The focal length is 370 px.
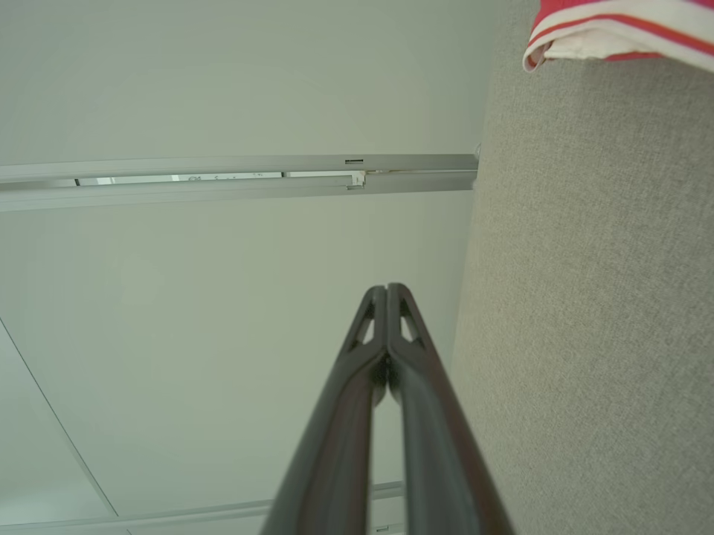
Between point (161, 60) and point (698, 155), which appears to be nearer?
point (698, 155)

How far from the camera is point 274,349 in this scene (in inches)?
29.89

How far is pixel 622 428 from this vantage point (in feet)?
0.662

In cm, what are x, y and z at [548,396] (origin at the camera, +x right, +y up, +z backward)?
(14.7, -10.0, -27.2)

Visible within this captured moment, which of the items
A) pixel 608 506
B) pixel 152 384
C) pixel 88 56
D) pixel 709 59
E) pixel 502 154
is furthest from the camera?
pixel 152 384

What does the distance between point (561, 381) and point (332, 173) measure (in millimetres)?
490

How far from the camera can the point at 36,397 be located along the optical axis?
0.731 meters

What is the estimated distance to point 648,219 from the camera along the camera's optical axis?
0.583 feet

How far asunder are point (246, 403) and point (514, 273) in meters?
0.679

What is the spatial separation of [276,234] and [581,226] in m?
0.530

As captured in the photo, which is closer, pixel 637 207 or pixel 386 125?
pixel 637 207

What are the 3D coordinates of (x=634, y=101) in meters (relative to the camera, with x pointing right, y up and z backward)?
(0.147, 0.088, -0.182)

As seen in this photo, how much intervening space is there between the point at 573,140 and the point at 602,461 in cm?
20.8

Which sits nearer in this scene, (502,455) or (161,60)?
(502,455)

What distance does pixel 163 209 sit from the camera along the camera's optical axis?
62.8 cm

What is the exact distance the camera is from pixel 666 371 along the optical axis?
0.564 feet

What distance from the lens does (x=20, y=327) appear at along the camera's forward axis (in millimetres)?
673

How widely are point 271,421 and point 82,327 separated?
0.421 metres

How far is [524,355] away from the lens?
303 mm

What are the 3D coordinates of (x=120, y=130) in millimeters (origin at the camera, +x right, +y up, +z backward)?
(-375, 217, -584)

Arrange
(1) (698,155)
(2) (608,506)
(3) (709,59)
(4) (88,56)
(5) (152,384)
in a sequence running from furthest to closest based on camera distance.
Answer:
1. (5) (152,384)
2. (4) (88,56)
3. (2) (608,506)
4. (1) (698,155)
5. (3) (709,59)

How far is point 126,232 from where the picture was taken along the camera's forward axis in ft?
2.080
